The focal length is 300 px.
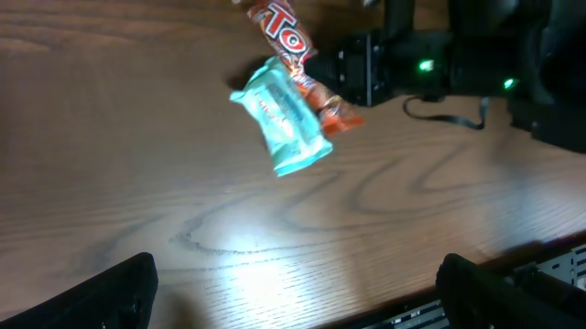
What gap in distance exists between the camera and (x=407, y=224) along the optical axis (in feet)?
1.354

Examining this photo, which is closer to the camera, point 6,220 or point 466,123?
point 6,220

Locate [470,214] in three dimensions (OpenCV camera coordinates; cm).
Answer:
(26.0, 7.3, 44.0)

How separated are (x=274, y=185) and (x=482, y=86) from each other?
23.0 centimetres

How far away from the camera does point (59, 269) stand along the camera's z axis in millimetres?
306

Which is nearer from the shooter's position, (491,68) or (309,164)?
(491,68)

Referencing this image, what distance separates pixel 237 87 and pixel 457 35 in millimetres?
218

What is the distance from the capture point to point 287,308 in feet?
1.245

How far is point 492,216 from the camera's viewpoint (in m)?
0.451

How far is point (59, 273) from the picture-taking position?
0.307 meters

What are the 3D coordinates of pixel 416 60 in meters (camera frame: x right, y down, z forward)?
(0.099, -0.086, 0.243)

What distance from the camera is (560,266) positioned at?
1.540 feet

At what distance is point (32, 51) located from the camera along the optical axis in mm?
280

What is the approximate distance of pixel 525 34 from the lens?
0.181 metres

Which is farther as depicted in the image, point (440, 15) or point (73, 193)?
point (440, 15)

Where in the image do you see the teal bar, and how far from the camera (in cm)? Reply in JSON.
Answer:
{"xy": [288, 117], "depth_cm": 31.0}

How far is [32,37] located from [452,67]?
377mm

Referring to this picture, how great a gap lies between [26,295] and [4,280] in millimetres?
25
